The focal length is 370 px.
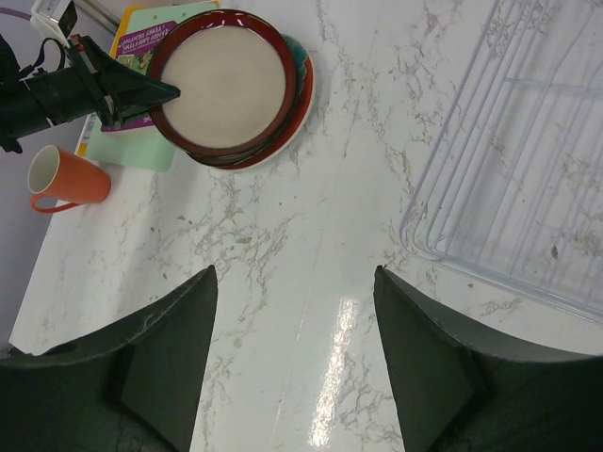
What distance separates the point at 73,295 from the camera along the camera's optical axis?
2.115 feet

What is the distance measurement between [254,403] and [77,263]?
43.2 centimetres

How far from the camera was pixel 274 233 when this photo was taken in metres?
0.487

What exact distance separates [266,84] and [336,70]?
9.8cm

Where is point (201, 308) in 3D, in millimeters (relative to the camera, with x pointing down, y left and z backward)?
(27, 33, -123)

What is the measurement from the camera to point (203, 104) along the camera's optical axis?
0.506 metres

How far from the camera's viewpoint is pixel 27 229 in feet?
2.437

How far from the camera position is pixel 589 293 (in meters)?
0.325

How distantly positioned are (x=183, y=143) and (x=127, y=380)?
454mm

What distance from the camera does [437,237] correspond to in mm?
392

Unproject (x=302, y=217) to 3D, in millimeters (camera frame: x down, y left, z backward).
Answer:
(-12, -4, -474)

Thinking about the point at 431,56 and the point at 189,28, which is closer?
the point at 431,56

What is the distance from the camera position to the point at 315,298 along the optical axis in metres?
0.441

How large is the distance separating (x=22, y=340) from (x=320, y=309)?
1.997ft

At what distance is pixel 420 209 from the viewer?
40.6 centimetres

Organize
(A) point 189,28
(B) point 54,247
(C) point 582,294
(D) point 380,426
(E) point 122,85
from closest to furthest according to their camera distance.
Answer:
(C) point 582,294 → (D) point 380,426 → (E) point 122,85 → (A) point 189,28 → (B) point 54,247

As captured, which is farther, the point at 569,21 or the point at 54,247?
the point at 54,247
